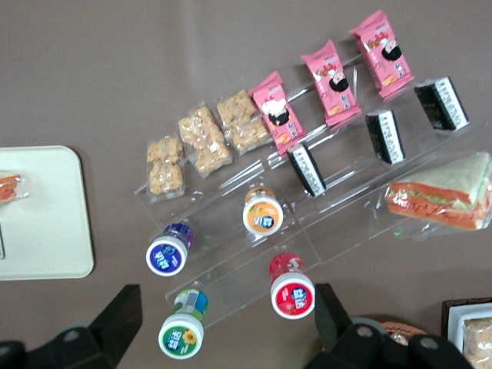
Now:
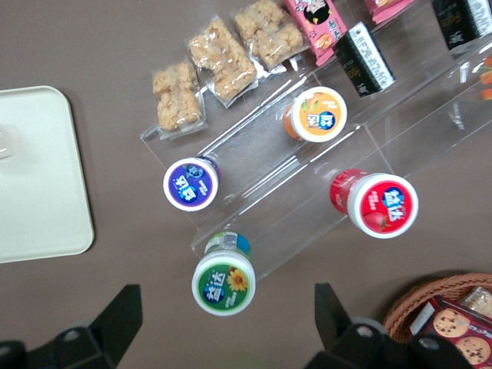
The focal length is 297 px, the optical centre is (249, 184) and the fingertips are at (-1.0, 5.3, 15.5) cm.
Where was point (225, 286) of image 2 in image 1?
[181, 340]
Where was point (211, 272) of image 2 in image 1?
[172, 331]
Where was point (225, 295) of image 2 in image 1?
[181, 346]
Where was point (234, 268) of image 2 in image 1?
[187, 329]
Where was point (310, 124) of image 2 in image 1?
[255, 223]
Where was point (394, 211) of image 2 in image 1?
[299, 302]
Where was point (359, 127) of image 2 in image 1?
[294, 223]
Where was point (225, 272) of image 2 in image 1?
[181, 331]
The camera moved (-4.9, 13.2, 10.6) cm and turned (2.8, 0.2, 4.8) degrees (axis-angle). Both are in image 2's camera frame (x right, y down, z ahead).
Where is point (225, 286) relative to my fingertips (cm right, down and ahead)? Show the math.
Match in image 1: (181, 340)
Lens distortion: small
Without the rotation = (181, 340) rotated by (-2.8, -0.2, -4.8) degrees = (192, 365)
Parallax in y = 365 - 286 = 79 px
Pixels from centre = 365 - 184 = 181 px
Depth = (focal length × move down - pixels from centre × move ahead) / parallax = (297 × 13.2 - 181 × 10.6) / 79 = (3920.4 - 1918.6) / 79 = 2001.8 / 79 = 25.3 cm
Right of the camera = (x - centre x) × depth / focal length = (225 - 249) × 25.3 / 297 = -2.0 cm
Down from the camera = (y - centre y) × depth / focal length = (286 - 184) × 25.3 / 297 = 8.7 cm
Offset = (right, down, depth) - fingertips = (-2.0, 8.7, 25.3) - (-1.0, 5.3, 15.5) = (-1.0, 3.4, 9.8) cm
Would closing now pinch that exact spot? no
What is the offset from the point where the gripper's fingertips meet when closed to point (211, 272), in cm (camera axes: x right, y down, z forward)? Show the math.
Match in image 1: (172, 331)
Lens distortion: small
Without the rotation = (172, 331) rotated by (-2.8, -0.2, -4.8) degrees = (182, 356)
Parallax in y = 356 - 272 = 84 px
Pixels from centre = 356 - 184 = 172 px
Depth = (focal length × move down - pixels from centre × move ahead) / parallax = (297 × 13.2 - 172 × 10.6) / 84 = (3920.4 - 1823.2) / 84 = 2097.2 / 84 = 25.0 cm
Right of the camera = (x - centre x) × depth / focal length = (211 - 249) × 25.0 / 297 = -3.2 cm
Down from the camera = (y - centre y) × depth / focal length = (272 - 184) × 25.0 / 297 = 7.4 cm
Offset = (right, down, depth) - fingertips = (-3.2, 7.4, 25.0) - (-1.0, 5.3, 15.5) = (-2.2, 2.1, 9.5) cm
Would closing now pinch that exact spot? no
